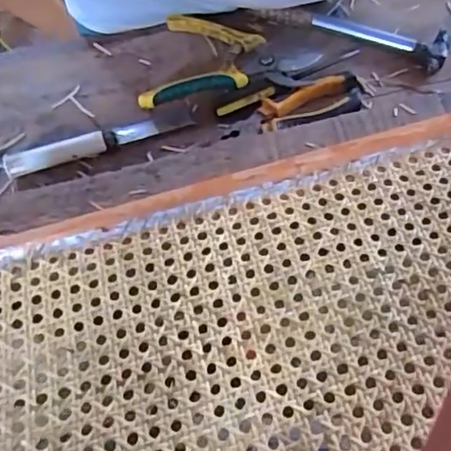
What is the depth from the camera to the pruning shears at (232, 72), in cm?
61.4
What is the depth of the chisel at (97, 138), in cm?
58.0
